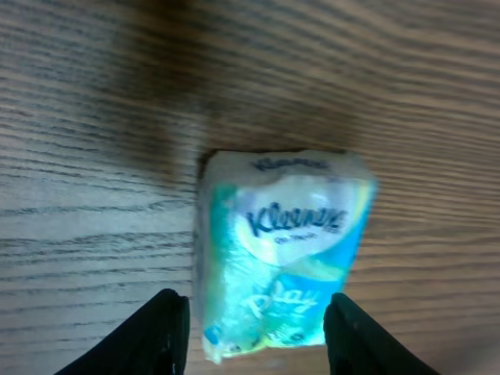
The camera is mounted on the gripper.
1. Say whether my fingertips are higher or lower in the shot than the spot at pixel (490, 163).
In the shot, the fingertips appear lower than the spot at pixel (490, 163).
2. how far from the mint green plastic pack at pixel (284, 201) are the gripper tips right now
Estimated at 0.032 meters.
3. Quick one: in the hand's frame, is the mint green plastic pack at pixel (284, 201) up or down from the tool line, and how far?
Move 0.027 meters up.
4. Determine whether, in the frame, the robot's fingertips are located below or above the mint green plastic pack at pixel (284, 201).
The robot's fingertips appear below the mint green plastic pack at pixel (284, 201) in the frame.
